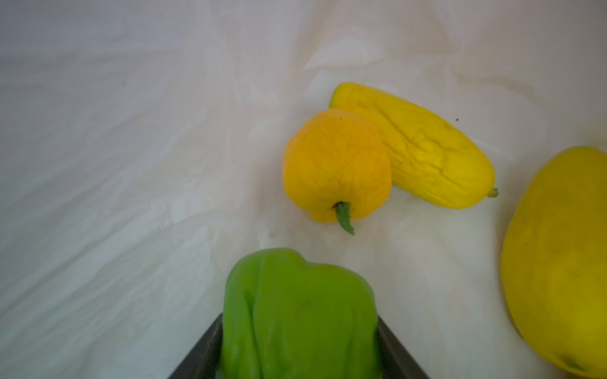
The camera is separated from pixel (x=201, y=197) by 15.9 centimetres.
From where the picture was taken, pixel (x=168, y=239) is about 14.2 centimetres away.
For pixel (x=68, y=254) versus pixel (x=109, y=6), the deeper object is pixel (x=109, y=6).
Pixel (x=507, y=351) is at a depth of 12.2 centimetres.
Between pixel (x=180, y=315) and pixel (x=455, y=135), the one more in the foreground is pixel (x=180, y=315).
